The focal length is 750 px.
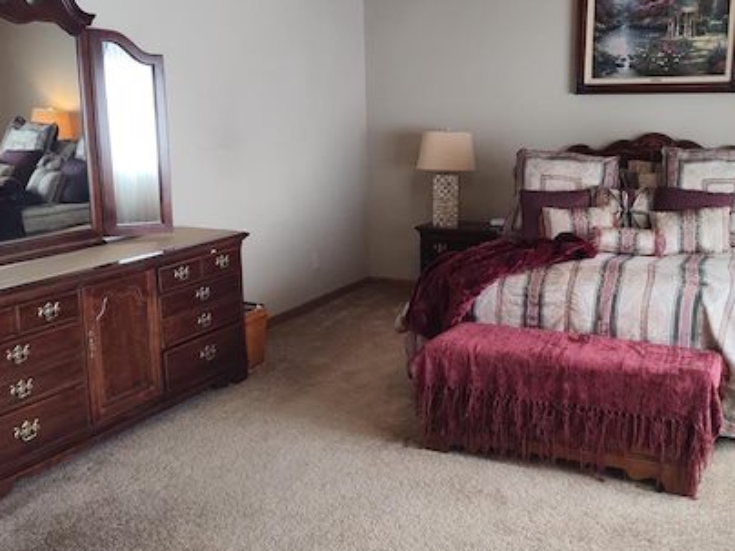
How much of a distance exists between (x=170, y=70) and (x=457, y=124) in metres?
2.34

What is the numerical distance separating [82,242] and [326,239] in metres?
2.35

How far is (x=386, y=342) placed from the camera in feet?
15.4

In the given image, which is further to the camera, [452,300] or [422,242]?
[422,242]

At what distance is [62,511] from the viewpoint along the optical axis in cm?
284

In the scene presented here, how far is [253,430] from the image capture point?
3.50 m

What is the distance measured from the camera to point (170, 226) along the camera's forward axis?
12.9ft

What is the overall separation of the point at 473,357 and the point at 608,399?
558mm

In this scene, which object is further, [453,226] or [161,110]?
[453,226]

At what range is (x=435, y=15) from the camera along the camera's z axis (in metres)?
5.57

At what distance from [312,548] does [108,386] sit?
4.11 ft

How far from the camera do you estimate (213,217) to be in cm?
452

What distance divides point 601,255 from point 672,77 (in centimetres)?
183

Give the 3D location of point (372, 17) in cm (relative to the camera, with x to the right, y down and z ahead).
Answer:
(4, -203, 582)

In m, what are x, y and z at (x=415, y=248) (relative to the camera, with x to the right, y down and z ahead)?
(0.40, -0.22, 6.05)

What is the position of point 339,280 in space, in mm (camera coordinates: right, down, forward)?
(-213, 41, 5874)

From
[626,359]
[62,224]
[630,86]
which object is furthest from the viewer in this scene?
[630,86]

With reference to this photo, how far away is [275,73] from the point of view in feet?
16.2

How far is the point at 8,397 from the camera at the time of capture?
2867 millimetres

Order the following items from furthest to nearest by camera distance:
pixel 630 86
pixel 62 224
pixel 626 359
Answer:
pixel 630 86
pixel 62 224
pixel 626 359

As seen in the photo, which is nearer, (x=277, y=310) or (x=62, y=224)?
(x=62, y=224)

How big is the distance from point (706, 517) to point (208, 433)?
6.96 ft

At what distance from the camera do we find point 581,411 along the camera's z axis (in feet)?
9.45
